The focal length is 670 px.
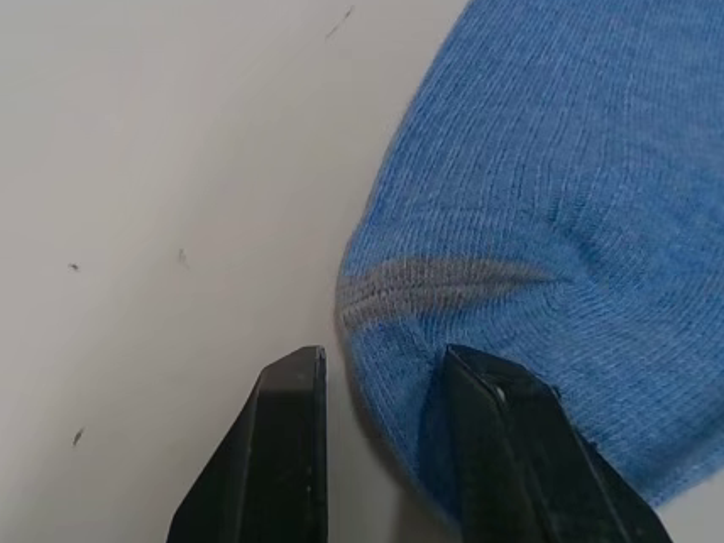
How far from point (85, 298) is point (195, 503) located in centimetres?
5.0

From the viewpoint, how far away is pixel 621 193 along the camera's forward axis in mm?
115

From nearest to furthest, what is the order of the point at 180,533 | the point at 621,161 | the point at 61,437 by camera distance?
the point at 180,533, the point at 61,437, the point at 621,161

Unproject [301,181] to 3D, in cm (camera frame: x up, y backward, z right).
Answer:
(1.6, -11.8, -1.1)

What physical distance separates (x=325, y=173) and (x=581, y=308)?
48 millimetres

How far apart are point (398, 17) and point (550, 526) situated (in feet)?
0.36

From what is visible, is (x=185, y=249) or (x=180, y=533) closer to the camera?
(x=180, y=533)

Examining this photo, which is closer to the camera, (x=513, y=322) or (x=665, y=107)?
(x=513, y=322)

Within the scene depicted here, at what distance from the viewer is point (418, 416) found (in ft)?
0.31

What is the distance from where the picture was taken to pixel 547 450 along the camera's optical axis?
0.227 feet

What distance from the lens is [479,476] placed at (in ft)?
0.25

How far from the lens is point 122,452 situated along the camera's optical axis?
9.4 cm

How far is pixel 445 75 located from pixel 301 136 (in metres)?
0.03

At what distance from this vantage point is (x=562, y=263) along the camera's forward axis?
0.11m

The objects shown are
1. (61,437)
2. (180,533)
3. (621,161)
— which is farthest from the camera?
(621,161)

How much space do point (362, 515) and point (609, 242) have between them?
0.06m

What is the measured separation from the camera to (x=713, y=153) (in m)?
0.12

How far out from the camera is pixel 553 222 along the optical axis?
0.11m

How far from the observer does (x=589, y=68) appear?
0.13m

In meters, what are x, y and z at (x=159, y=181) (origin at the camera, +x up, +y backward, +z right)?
(0.016, -0.118, -0.036)

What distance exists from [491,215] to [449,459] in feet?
0.13

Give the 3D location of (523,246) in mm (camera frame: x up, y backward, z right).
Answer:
(4, -106, 25)
